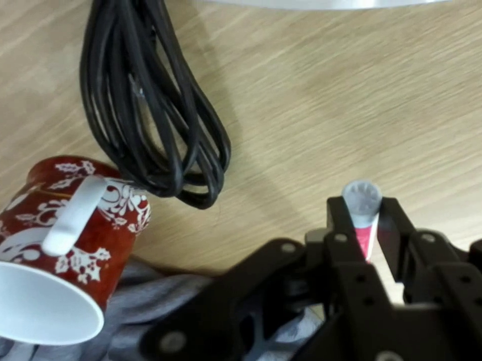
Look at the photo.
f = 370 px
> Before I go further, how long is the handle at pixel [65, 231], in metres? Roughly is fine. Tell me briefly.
A ruler laid along the handle at pixel [65, 231] would read about 0.05 metres.
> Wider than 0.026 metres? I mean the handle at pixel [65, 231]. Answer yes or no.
no
